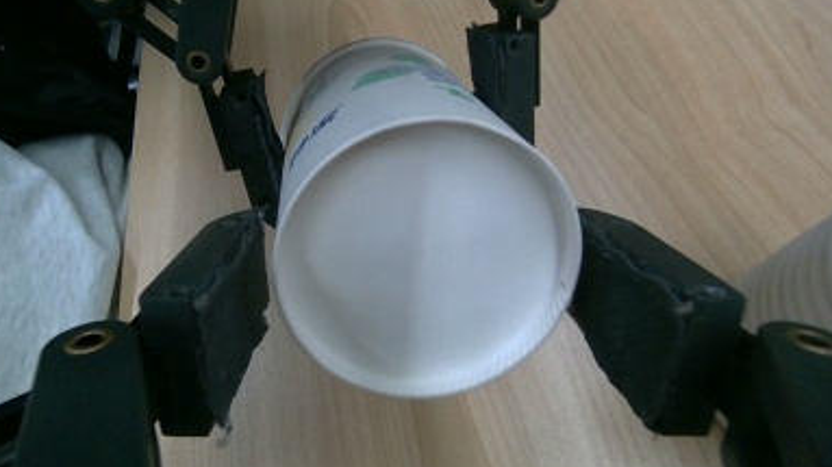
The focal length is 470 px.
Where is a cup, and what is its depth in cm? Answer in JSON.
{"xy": [426, 248], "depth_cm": 7.5}
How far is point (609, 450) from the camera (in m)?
0.160
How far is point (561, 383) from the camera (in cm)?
17.3
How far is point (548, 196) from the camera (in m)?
0.072
